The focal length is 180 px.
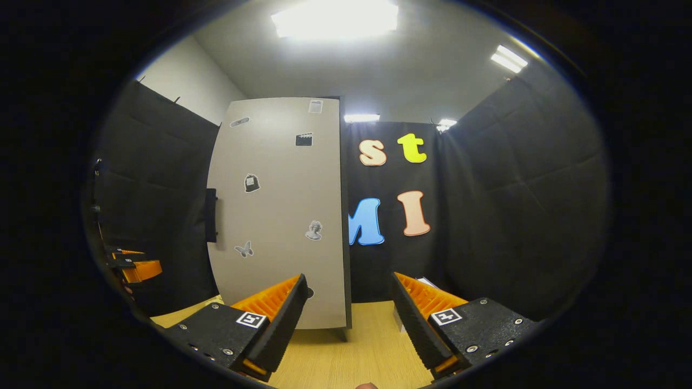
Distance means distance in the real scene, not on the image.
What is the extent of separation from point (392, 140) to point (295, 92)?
70.90 inches

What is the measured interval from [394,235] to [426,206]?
26.5 cm

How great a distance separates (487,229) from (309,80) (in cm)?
244.4

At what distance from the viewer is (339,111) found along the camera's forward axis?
0.414 metres

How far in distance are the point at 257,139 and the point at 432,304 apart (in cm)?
45.8

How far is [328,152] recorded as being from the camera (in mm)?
391

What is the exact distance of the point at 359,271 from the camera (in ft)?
2.753

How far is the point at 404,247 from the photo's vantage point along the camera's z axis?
0.859 metres

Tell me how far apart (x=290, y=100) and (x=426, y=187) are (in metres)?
0.865

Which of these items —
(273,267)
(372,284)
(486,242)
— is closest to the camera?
(273,267)

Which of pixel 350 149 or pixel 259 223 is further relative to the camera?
pixel 350 149

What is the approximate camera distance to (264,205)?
0.344 m

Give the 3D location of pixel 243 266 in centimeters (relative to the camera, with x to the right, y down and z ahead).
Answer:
(-23.9, 17.6, 31.8)

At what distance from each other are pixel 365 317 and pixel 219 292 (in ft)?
1.739

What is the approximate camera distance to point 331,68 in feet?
4.884

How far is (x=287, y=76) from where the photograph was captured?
1571mm

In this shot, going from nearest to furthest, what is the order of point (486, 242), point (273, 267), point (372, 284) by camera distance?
point (273, 267) → point (486, 242) → point (372, 284)

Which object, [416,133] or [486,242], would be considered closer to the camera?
[486,242]

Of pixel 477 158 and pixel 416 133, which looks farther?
pixel 416 133

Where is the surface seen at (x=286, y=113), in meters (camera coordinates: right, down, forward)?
(-0.156, -0.252, 0.380)

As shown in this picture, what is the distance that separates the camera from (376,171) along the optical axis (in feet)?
3.219

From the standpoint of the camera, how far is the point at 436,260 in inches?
32.49

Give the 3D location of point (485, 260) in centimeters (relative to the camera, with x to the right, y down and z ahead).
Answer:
(63.0, 31.8, 55.1)
